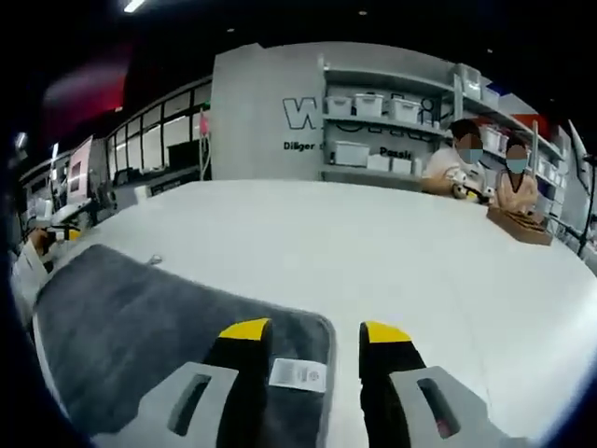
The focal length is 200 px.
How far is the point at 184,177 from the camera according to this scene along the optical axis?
2344mm

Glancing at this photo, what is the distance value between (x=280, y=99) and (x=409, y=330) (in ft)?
9.460

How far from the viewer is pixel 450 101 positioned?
1704 millimetres

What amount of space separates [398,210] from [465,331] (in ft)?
1.580

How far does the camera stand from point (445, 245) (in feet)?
1.266

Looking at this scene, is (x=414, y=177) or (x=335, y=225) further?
(x=414, y=177)

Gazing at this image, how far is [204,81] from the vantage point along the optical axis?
8.627 ft

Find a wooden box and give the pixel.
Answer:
[519,226]

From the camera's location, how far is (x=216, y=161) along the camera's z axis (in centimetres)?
265.5

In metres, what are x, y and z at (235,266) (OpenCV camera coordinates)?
(-0.123, 0.057, 0.309)

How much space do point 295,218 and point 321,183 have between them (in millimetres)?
490

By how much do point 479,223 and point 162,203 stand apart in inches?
50.93

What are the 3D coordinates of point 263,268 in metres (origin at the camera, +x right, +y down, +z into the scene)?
(-0.075, 0.058, 0.308)

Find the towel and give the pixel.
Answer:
(140, 326)

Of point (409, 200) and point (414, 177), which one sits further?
point (414, 177)

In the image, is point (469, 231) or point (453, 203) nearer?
point (469, 231)

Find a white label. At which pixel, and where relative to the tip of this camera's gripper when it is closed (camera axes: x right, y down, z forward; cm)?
[298, 372], offset (-2.1, 7.5, 2.1)

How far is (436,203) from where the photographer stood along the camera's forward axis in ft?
2.363

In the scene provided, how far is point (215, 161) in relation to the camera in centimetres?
265.5

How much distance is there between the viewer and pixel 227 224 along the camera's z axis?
1.536ft
